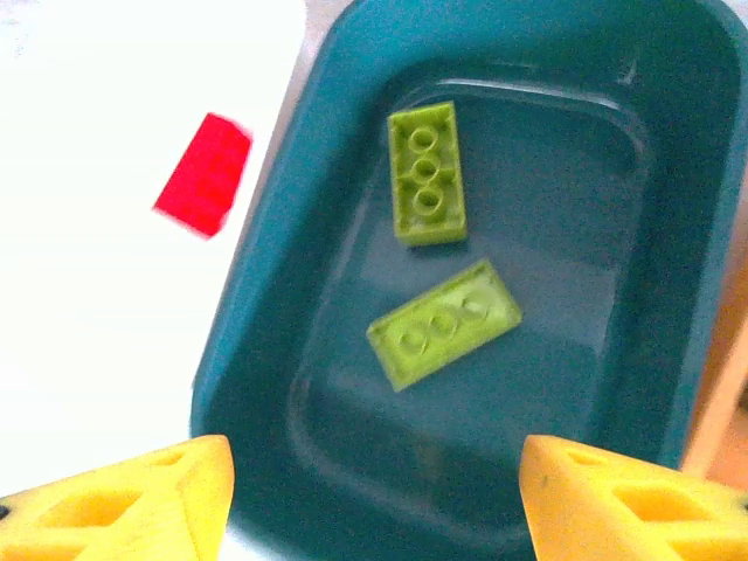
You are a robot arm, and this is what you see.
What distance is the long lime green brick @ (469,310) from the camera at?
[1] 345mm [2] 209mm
[2] 209mm
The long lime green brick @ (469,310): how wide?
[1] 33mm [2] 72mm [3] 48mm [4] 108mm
[1] 33mm
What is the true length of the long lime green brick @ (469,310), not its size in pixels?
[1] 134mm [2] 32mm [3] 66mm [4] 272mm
[3] 66mm
